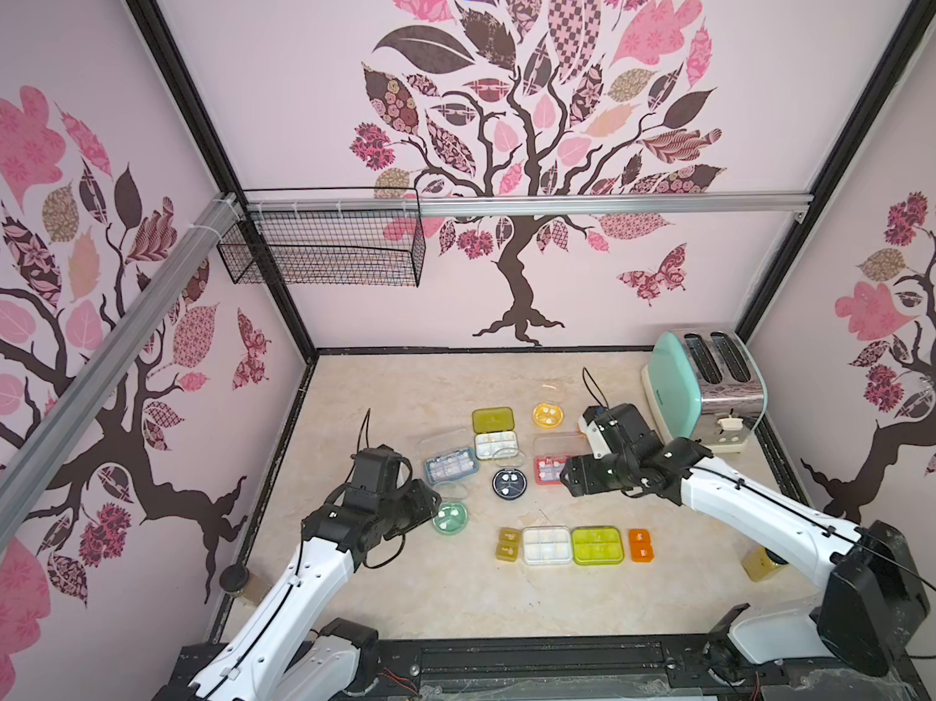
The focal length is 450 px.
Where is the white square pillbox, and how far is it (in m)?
(542, 546), 0.875 m
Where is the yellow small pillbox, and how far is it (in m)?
(508, 548), 0.863 m
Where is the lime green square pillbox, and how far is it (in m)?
(593, 546), 0.878 m
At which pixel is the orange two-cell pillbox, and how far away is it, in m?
(640, 539), 0.886 m
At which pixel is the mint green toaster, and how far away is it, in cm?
(699, 386), 91.2 cm
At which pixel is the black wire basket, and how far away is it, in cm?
(298, 234), 95.7 cm
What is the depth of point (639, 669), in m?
0.758
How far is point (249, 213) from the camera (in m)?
0.927
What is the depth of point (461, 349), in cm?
125.6
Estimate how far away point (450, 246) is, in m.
1.051
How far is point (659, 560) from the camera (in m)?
0.873
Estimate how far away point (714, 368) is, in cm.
94.8
